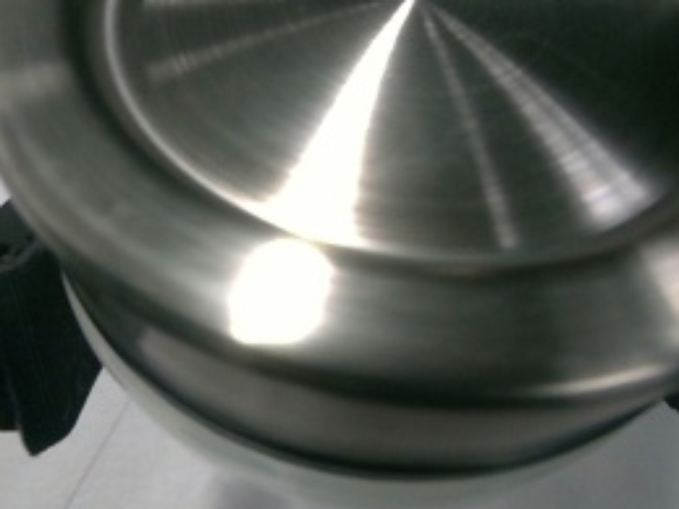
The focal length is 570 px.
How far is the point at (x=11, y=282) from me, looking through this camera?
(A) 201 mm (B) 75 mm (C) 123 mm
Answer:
B
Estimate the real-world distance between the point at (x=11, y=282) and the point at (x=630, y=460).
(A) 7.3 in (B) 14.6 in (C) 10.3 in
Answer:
A
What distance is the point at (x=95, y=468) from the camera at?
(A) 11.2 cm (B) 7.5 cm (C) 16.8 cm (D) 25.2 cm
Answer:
C
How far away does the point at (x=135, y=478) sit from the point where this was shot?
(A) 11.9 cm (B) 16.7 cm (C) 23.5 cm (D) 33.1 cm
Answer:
B
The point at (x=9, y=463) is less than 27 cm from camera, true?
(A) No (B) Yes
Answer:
B
